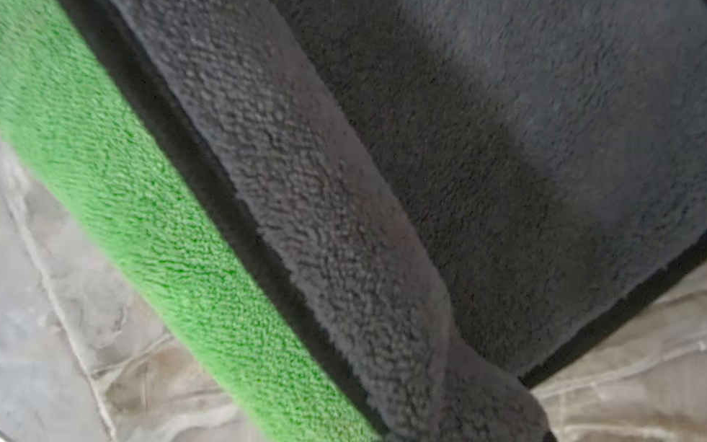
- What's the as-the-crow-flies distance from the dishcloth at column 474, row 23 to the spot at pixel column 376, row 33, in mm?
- approx 25mm
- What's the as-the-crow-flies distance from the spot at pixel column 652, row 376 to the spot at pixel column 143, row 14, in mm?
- approx 153mm
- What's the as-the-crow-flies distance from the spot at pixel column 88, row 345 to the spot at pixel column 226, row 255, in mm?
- approx 111mm
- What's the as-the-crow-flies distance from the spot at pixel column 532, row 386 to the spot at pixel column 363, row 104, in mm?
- approx 89mm
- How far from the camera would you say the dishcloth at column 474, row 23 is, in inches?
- 4.5in, roughly.
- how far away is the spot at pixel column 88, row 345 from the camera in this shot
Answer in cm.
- 19.1cm.
